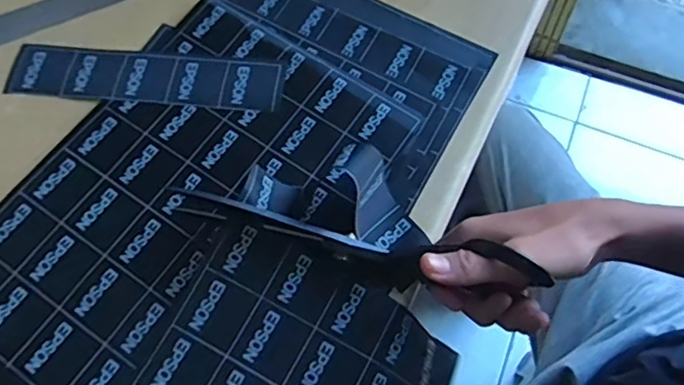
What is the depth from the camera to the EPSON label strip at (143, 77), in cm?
46.1
